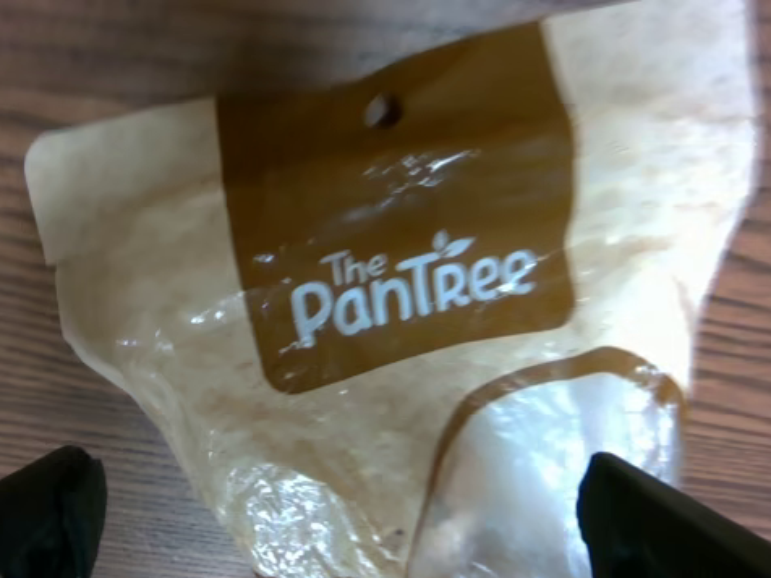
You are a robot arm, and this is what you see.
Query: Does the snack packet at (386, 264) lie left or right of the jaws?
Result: Right
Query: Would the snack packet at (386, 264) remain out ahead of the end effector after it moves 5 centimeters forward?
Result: No
